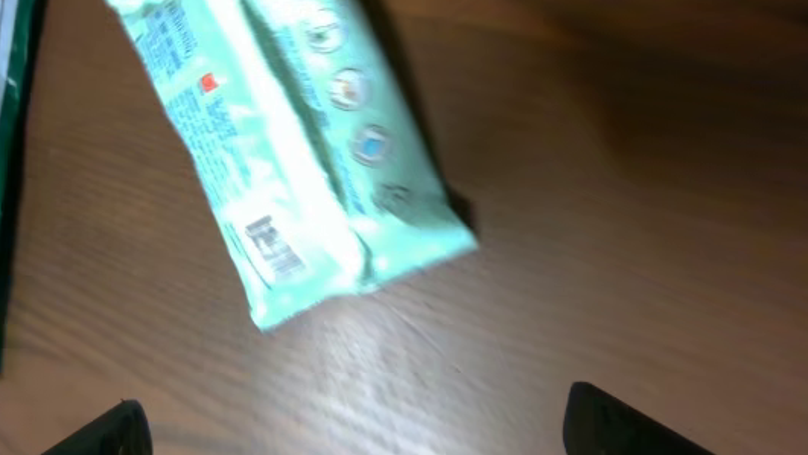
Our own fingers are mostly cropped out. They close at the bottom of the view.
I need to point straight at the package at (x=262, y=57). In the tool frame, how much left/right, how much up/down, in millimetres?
26 millimetres to the left / 64 millimetres up.

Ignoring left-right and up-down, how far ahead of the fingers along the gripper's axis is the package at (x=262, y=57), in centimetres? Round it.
9 centimetres.

